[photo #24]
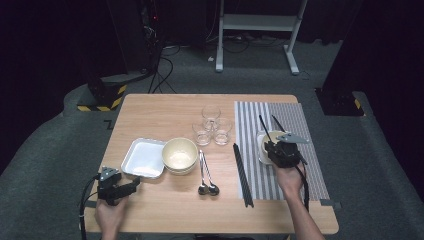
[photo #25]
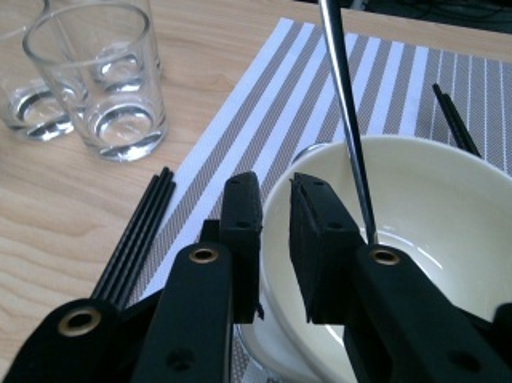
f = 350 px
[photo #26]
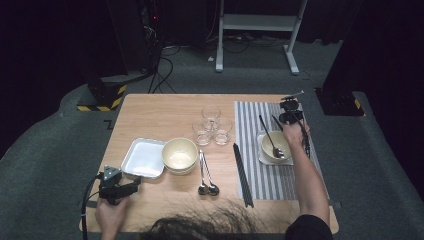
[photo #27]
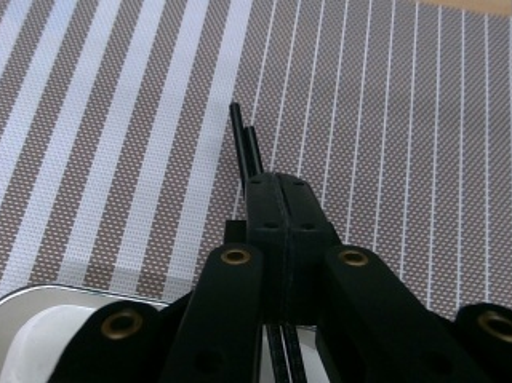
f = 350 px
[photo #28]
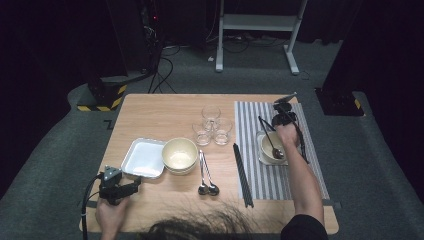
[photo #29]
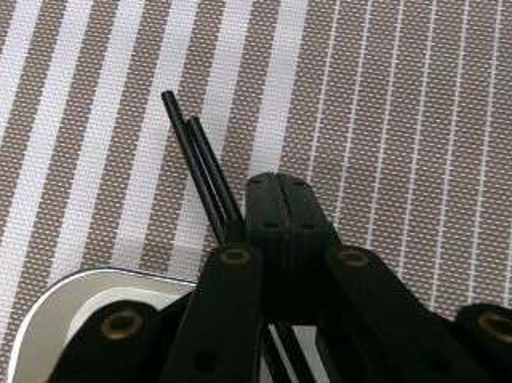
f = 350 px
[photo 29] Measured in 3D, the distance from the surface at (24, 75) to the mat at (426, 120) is 0.164 metres.
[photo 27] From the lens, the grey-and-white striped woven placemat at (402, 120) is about 0.172 metres away.
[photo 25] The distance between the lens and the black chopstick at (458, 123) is 0.240 metres.
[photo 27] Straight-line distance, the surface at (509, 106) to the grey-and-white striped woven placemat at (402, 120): 0.057 metres.
